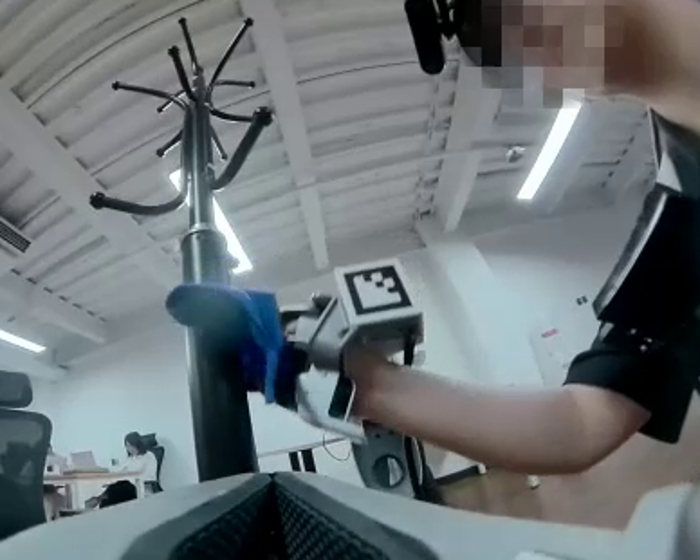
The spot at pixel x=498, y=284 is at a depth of 3.413 m.
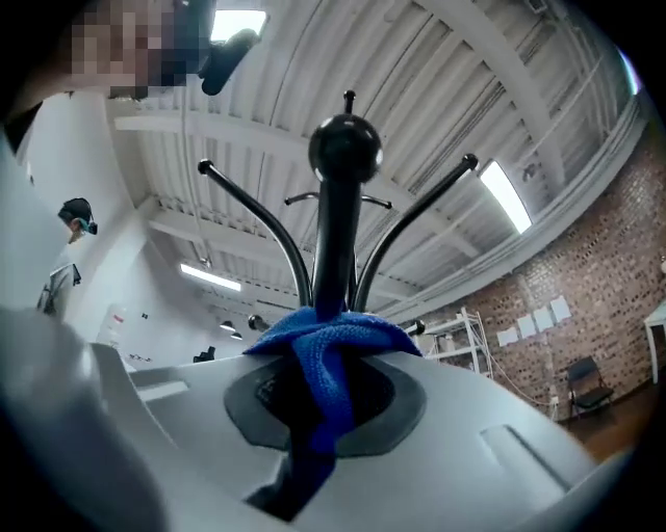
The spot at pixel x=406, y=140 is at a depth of 1.242 m.
